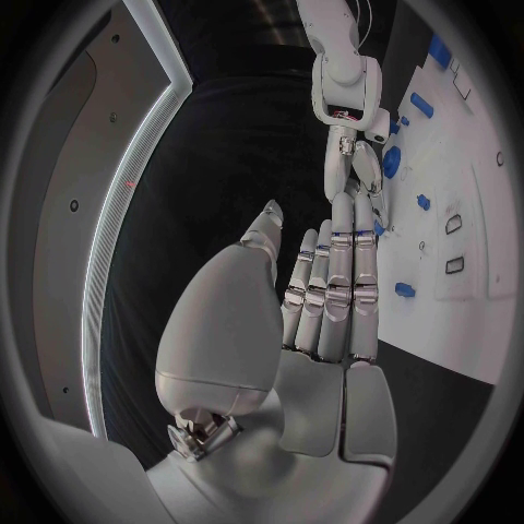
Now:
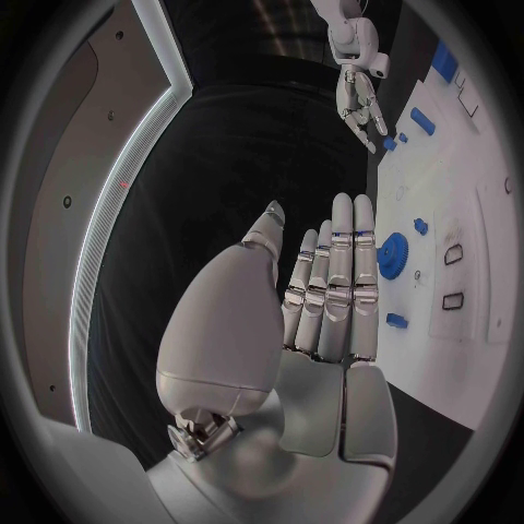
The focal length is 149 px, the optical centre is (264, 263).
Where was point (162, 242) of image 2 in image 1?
[170, 237]
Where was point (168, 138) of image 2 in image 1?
[171, 135]
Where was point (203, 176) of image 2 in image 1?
[209, 169]
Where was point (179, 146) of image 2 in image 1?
[183, 142]
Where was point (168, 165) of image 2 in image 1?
[173, 161]
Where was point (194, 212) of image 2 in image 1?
[202, 204]
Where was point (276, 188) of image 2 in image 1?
[283, 179]
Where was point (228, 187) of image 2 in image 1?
[235, 178]
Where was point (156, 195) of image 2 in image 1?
[163, 192]
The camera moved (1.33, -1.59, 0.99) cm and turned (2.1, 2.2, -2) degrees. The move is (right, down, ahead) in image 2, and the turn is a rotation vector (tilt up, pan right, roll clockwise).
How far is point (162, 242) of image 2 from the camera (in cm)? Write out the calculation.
In image 1: (170, 237)
Lens distortion: too large to triangulate
Depth by eye: about 58.4 cm
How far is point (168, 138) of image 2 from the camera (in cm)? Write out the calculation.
In image 1: (171, 135)
Lens distortion: too large to triangulate
Depth by eye: about 75.7 cm
